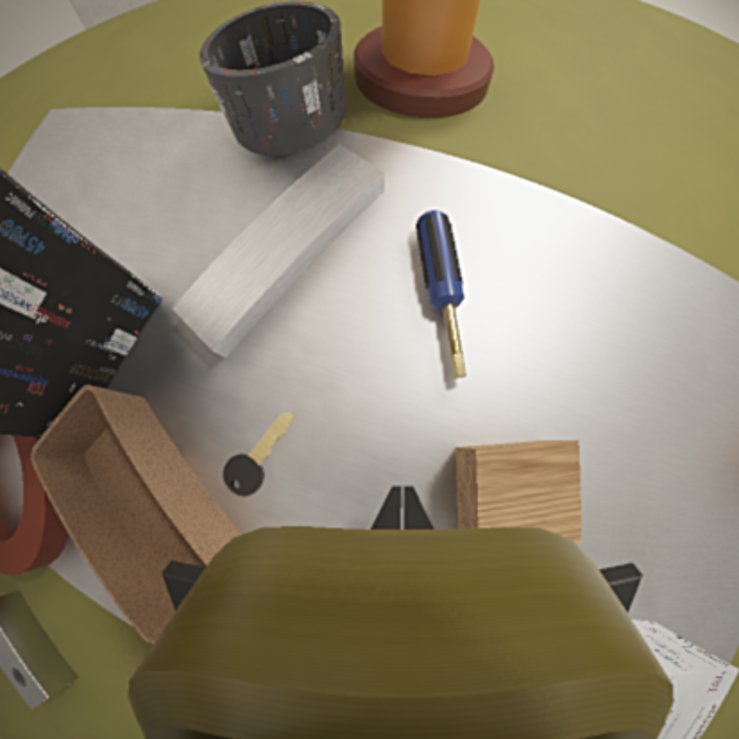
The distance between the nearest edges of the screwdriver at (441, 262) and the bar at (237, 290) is 2.7 centimeters.
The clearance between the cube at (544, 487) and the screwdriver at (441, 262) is 2.9 centimeters.
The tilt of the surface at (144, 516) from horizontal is 0°.
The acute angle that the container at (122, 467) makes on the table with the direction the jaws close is 47°.
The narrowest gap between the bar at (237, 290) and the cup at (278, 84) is 2.1 centimeters.
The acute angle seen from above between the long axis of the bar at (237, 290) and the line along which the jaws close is 51°.
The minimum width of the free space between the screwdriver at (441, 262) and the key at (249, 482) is 7.1 centimeters.
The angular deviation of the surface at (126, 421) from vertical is 0°.
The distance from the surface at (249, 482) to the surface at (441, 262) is 12.8 centimeters.
